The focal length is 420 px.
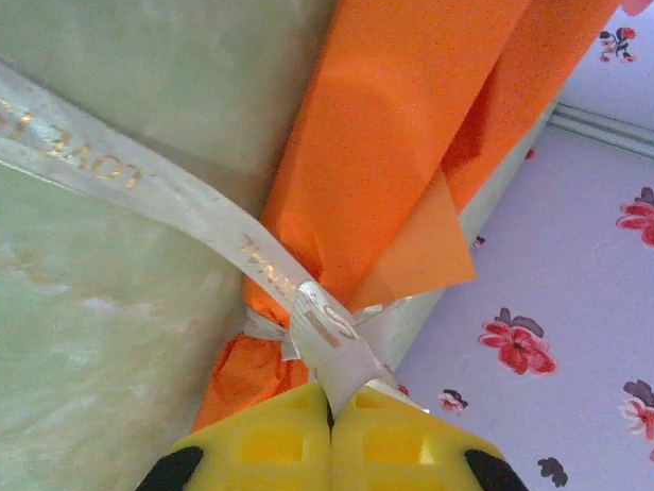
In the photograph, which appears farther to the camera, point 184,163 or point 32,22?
point 184,163

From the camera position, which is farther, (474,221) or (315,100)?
(474,221)

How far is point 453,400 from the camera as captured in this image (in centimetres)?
67.7

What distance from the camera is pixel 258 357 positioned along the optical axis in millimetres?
221

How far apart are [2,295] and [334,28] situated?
0.513ft

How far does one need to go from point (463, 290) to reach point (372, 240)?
54.6 cm

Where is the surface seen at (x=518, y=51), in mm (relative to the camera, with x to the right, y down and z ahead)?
(104, -105, 225)

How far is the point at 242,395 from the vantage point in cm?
21.4

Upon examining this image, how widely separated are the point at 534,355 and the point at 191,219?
62.8 cm

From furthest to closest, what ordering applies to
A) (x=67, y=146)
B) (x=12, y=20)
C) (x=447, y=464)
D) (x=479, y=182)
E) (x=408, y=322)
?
(x=408, y=322) → (x=479, y=182) → (x=67, y=146) → (x=12, y=20) → (x=447, y=464)

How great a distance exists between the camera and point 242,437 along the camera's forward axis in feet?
0.225

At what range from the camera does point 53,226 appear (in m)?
0.140

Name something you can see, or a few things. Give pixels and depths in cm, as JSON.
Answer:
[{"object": "wall", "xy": [561, 312], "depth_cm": 64.0}, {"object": "cream ribbon", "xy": [125, 180], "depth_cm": 14.9}, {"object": "pale green tabletop", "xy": [93, 312], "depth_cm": 16.9}, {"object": "orange paper", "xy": [412, 132], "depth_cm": 18.9}]

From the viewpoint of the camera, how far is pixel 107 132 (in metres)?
0.137

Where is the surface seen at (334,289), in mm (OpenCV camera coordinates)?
(4, 23, 214)

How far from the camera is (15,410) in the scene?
0.161m

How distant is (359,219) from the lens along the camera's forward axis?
0.200m

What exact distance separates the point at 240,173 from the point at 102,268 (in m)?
0.072
